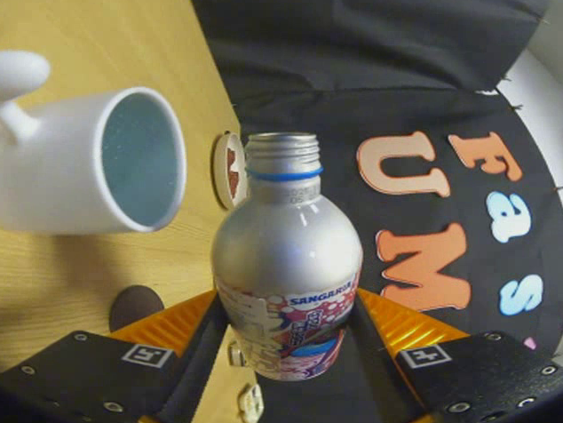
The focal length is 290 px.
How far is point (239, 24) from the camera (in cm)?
66.0
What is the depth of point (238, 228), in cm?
10.9
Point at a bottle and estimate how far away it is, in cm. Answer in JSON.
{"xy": [287, 254], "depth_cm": 10.0}
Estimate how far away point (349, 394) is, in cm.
62.4
